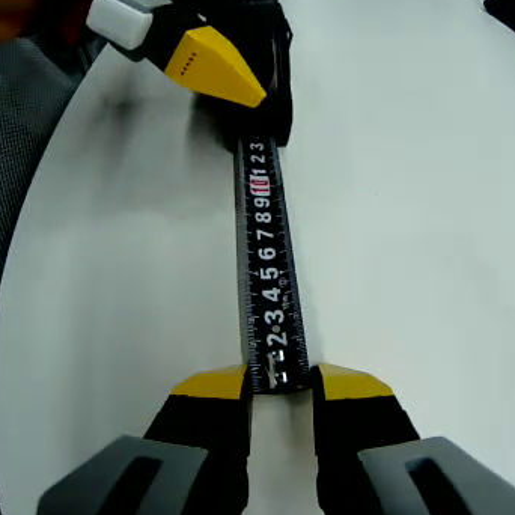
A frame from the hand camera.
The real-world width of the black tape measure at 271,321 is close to 2.3 cm.
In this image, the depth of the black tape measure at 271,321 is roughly 12.2 cm.
